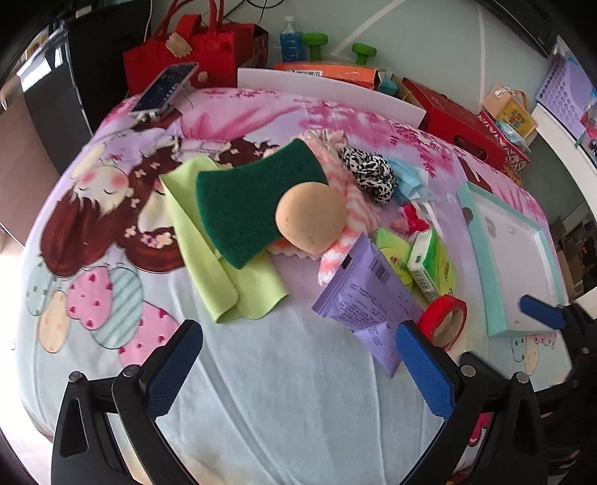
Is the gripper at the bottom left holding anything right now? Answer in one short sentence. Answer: No, that gripper isn't holding anything.
Give me the range from the camera to the bedsheet at (261, 392). A rough figure will do. Write numbers in words. Answer: one hundred forty-three millimetres
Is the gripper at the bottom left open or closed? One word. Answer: Open
What's the distance from my viewpoint to the purple packet at (368, 299)? A rough figure will do. Write numbers in words. Answer: one hundred thirty-seven millimetres
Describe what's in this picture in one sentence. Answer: Two robot grippers reach over a surface covered with a cartoon-print sheet, where a pile of items includes a dark green pad, a beige round sponge-like object, cloths, a purple packet and a roll of red tape, with a teal-rimmed white tray to the right.
